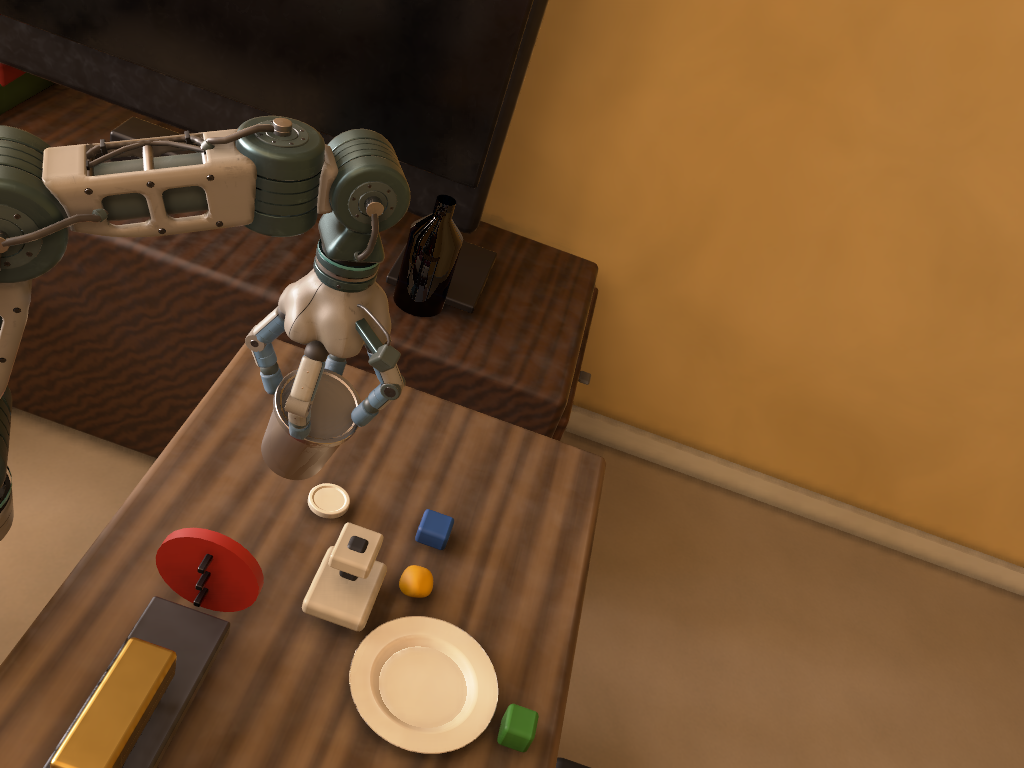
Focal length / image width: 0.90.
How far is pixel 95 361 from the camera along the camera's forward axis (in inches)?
81.69

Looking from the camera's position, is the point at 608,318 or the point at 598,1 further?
the point at 608,318

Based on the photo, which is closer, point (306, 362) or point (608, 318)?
point (306, 362)

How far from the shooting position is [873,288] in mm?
2338

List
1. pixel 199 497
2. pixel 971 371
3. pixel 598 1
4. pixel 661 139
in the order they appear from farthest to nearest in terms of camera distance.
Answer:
1. pixel 971 371
2. pixel 661 139
3. pixel 598 1
4. pixel 199 497

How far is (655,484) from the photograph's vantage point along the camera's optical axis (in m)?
2.701

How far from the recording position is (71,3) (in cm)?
186.7

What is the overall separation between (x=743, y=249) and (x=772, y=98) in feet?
1.274

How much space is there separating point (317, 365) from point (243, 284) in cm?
108.4

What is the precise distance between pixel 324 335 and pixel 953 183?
5.915 ft

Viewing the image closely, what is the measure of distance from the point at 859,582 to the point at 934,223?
1043mm

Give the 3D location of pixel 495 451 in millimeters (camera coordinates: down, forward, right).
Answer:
(106, 1451, -26)

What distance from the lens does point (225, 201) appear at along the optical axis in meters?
0.754

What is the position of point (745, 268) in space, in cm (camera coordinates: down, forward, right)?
(-29.7, 237.3, 59.9)

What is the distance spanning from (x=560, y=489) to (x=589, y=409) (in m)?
1.321

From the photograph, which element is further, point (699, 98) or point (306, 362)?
point (699, 98)

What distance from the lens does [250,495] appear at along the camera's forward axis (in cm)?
124.7

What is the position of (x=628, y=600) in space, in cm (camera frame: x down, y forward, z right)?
(54.8, 233.9, 29.5)

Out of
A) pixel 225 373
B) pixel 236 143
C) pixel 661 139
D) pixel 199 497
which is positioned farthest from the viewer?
pixel 661 139

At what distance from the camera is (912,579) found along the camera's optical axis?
2.715 m

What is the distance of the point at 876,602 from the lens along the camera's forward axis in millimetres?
2597

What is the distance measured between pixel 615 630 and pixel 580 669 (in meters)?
0.160

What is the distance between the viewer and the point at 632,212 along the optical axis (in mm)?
2342
